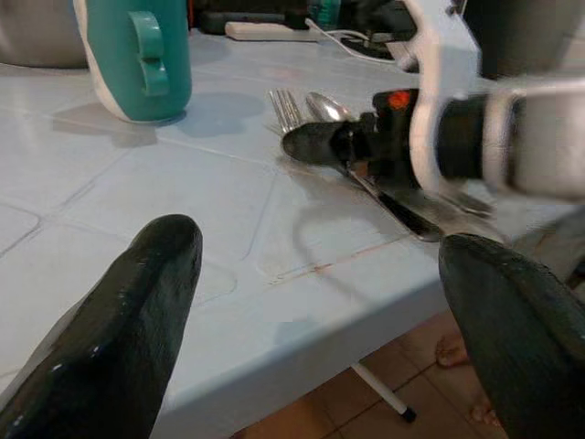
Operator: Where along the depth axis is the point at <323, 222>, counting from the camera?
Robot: 22.2 cm
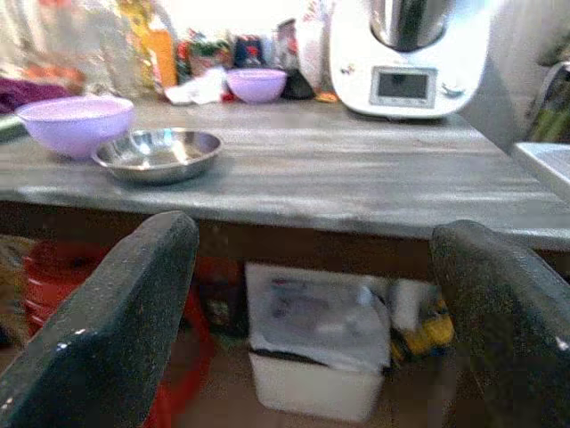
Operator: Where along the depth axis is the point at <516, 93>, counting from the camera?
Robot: 92.4 cm
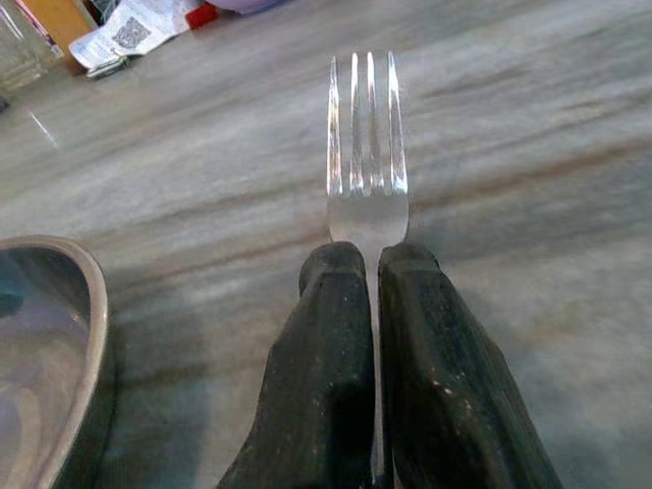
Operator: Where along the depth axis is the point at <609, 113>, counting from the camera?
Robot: 14.6 cm
